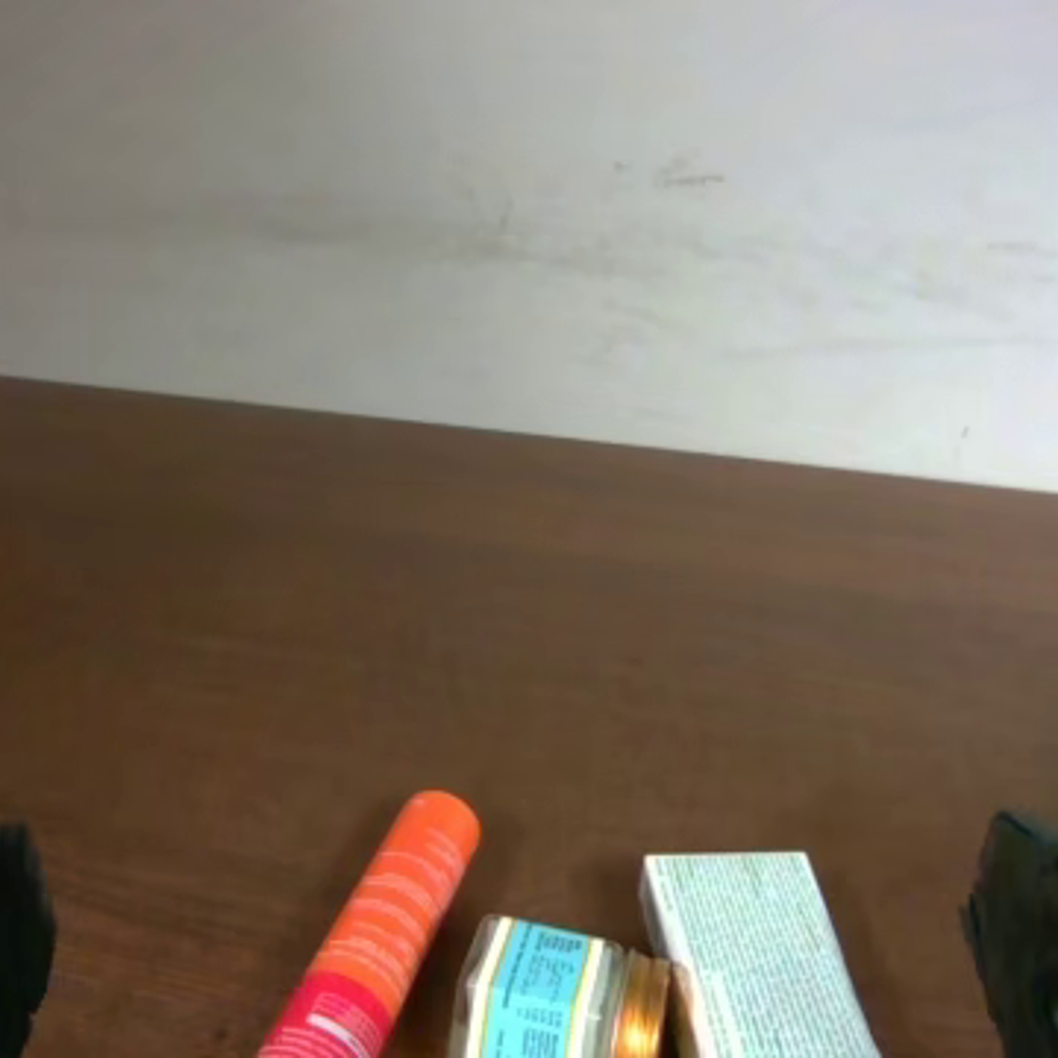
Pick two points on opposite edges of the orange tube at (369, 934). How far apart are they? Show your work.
Real size ~ 2.6 cm
Edges: (340, 917), (418, 963)
Size in the image = sqrt((418 - 340)**2 + (963 - 917)**2) = 91 px
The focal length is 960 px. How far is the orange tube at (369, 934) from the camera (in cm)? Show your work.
Depth = focal length * real size / size in the image = 960 * 2.6 / 91 = 27.4 cm
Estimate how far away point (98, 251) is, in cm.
65.3
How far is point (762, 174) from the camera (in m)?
0.541
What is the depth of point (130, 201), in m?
0.631
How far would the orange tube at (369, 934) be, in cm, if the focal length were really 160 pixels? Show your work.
Depth = focal length * real size / size in the image = 160 * 2.6 / 91 = 4.6 cm
